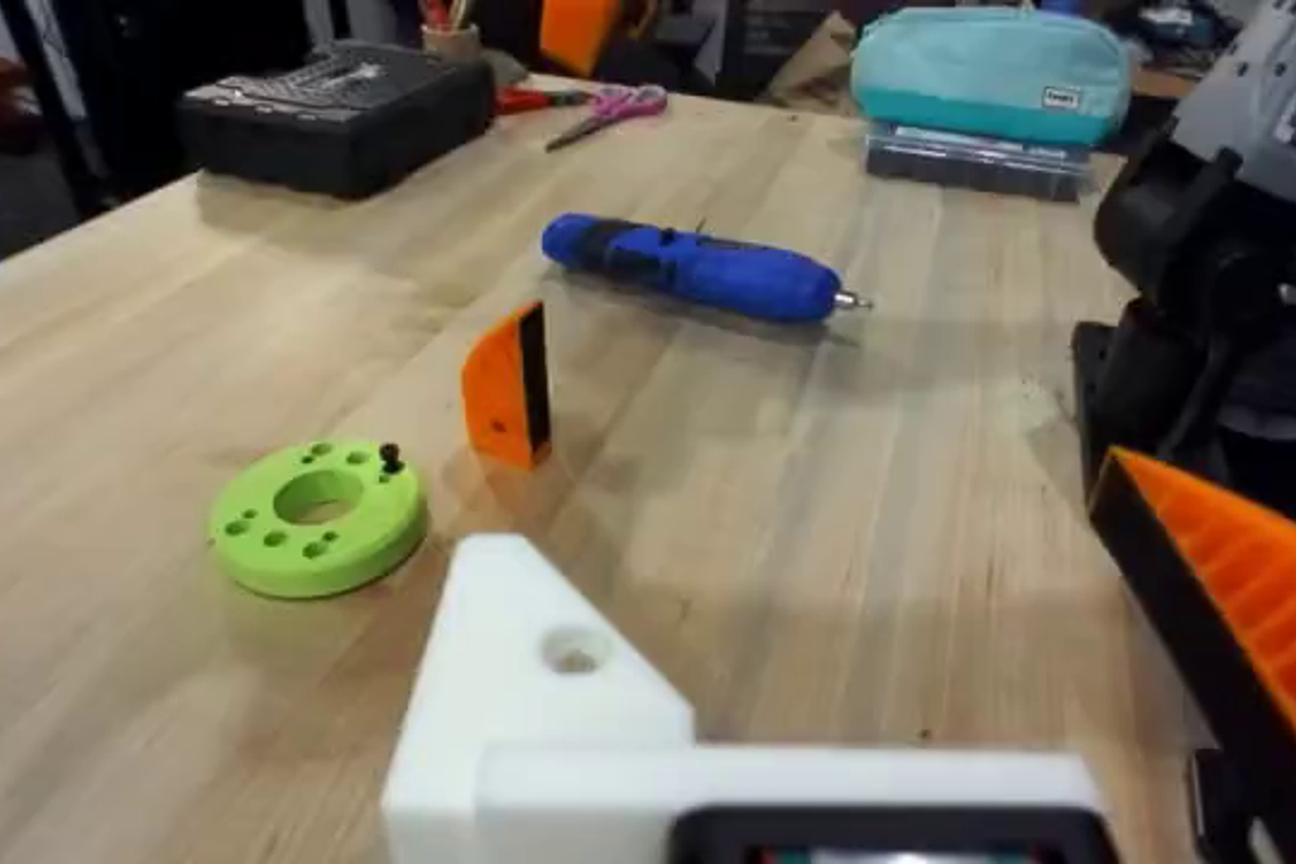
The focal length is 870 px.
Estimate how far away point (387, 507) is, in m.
0.383
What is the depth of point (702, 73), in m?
1.688
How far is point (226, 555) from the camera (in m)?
0.360
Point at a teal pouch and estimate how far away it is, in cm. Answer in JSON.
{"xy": [1009, 73], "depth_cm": 73.8}
